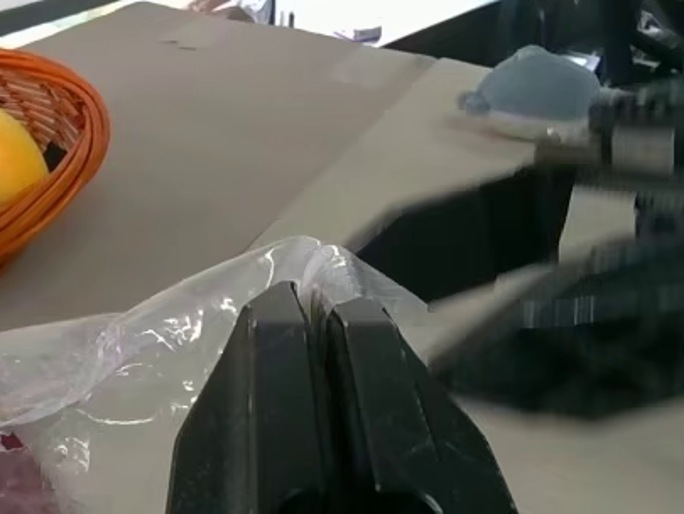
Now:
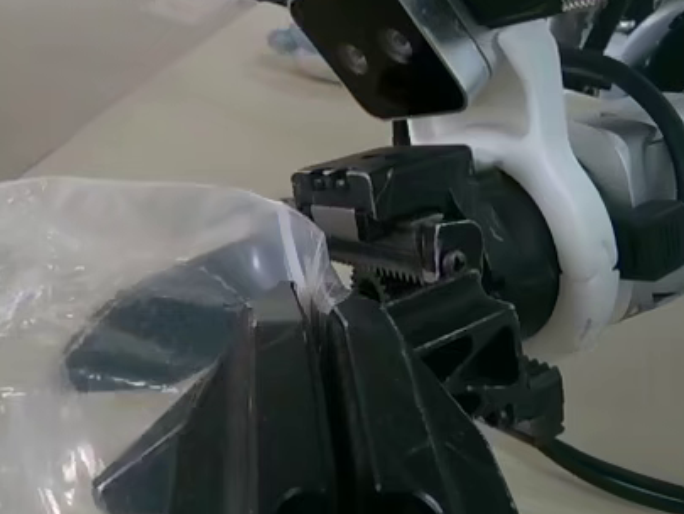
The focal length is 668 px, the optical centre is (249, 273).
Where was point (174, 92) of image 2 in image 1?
[370, 163]
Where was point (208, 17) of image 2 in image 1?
[390, 81]
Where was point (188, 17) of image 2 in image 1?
[371, 84]
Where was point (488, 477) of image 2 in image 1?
on the gripper
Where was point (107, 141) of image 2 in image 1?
[314, 219]
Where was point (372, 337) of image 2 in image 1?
on the gripper
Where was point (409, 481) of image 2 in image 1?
on the gripper
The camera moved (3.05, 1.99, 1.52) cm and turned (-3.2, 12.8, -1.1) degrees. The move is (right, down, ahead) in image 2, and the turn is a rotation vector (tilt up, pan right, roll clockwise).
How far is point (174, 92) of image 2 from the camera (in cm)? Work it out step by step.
Match in image 1: (370, 163)
Lens distortion: small
Corrected for the turn = (370, 163) rotated by (3.2, -12.8, 1.1) degrees = (222, 127)
Shift in x = 222 - 174 = 48 px
Pixels from centre = 222 - 249 = -27 px
Depth = (focal length × move right - pixels from centre × move ahead) / shift = (668 × 3.05 - (-27) × 1.52) / 48 = (2037.4 - (-41.04)) / 48 = 2078.44 / 48 = 43.3 cm
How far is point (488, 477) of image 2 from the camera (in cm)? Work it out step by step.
Match in image 1: it moves with the camera, so can't triangulate
Estimated depth ≈ 6.4 cm
